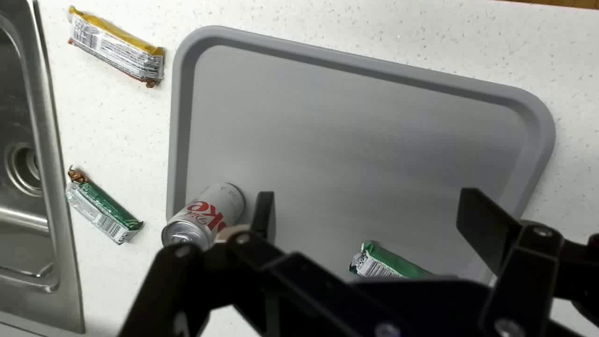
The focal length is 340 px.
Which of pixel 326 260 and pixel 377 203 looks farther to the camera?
pixel 326 260

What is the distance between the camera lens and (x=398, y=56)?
0.355m

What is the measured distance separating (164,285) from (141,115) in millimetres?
405

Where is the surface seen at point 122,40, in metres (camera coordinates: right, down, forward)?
(-0.206, -0.142, 0.390)

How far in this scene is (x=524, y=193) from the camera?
36.0 cm

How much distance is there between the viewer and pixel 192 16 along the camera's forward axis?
0.388 metres

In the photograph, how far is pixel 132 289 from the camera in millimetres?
550

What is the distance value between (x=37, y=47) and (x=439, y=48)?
1.618 ft

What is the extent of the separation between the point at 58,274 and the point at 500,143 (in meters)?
0.684

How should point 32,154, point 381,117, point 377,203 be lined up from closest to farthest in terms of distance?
point 381,117
point 377,203
point 32,154

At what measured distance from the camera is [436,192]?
0.391m

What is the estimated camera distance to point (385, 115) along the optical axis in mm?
375

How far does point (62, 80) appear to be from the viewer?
0.452m

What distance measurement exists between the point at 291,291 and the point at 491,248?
0.090m

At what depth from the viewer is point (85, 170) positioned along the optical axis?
49.3cm

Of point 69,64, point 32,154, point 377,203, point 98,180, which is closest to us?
point 377,203

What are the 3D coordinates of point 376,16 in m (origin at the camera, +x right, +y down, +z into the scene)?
(0.075, -0.151, 0.348)

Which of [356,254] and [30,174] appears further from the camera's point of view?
[30,174]

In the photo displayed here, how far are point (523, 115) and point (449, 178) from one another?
9.5 centimetres

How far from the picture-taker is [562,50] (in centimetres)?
32.2

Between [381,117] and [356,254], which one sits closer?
[381,117]

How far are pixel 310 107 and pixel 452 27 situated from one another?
164mm

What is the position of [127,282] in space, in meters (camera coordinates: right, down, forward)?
(-0.280, 0.188, 0.547)
